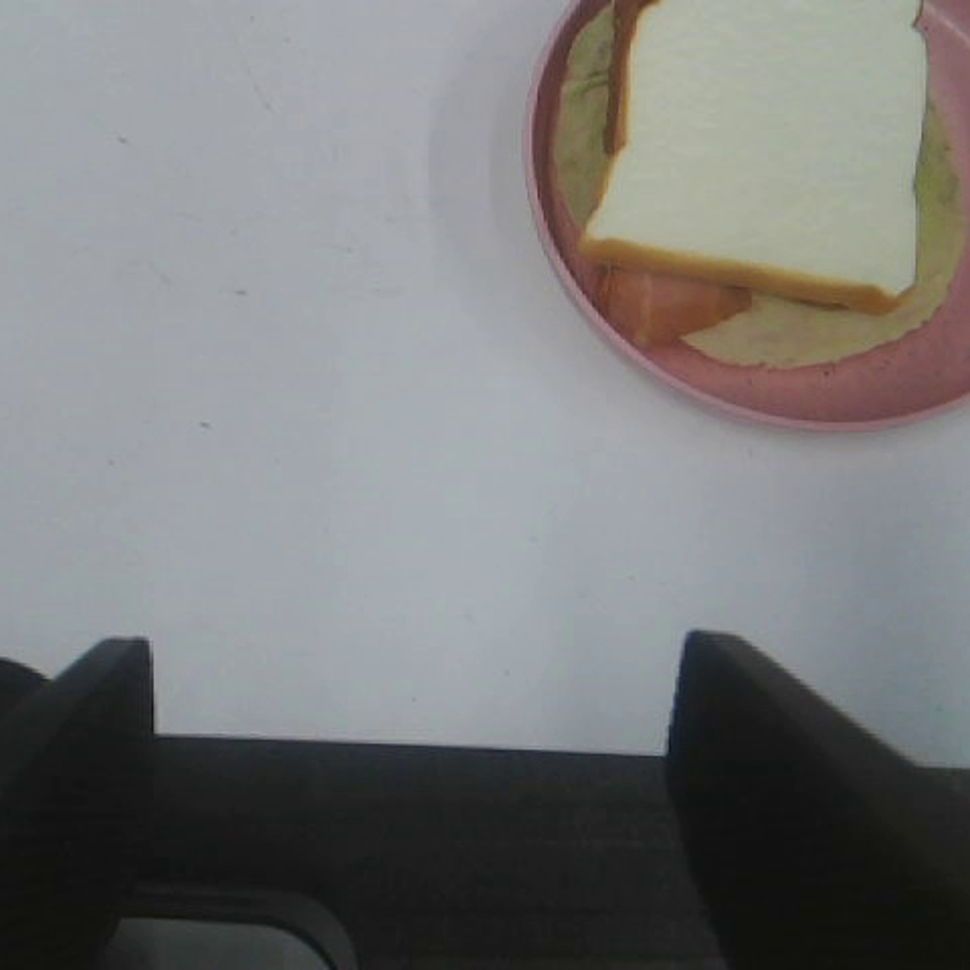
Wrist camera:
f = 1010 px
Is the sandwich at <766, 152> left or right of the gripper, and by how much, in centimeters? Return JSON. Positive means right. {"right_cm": 12.4}
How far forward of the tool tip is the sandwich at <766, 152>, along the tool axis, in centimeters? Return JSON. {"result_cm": 25.1}
